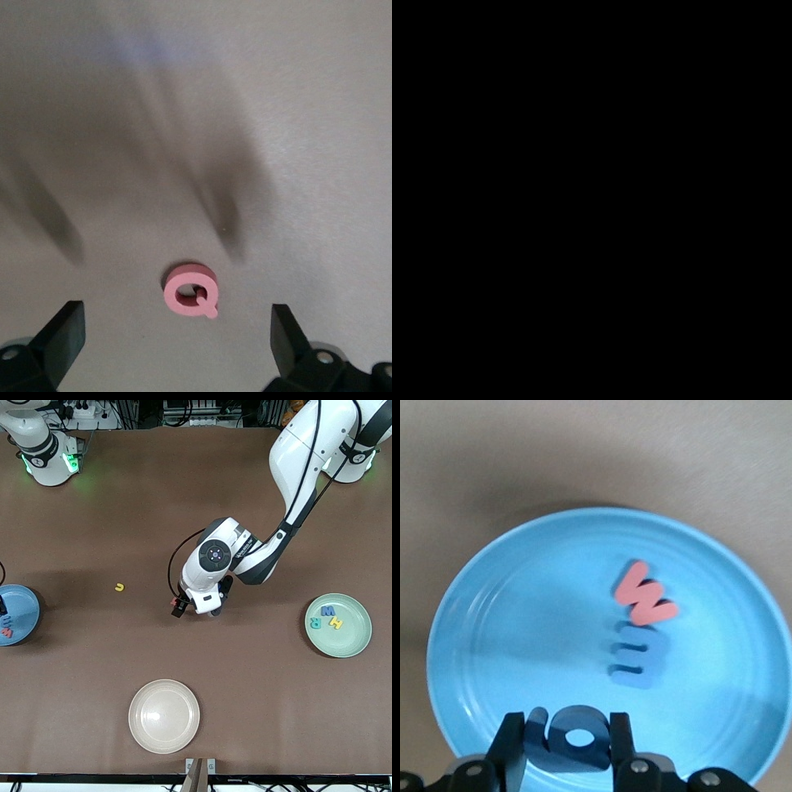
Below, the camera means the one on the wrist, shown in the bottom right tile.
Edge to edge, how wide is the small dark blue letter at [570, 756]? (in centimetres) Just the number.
3.0
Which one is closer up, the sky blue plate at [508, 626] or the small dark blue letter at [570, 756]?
small dark blue letter
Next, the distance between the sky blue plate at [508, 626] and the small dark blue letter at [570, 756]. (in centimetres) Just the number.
10.3
